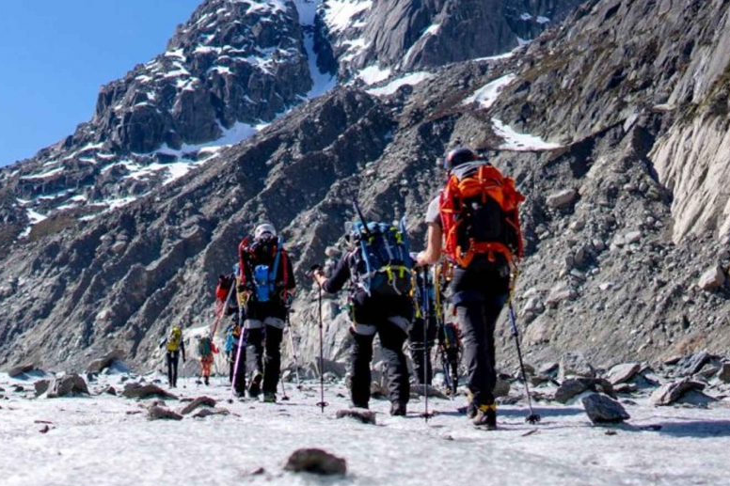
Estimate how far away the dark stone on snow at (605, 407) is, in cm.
763.7
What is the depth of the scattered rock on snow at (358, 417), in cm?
811.7
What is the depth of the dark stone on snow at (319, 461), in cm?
438.3
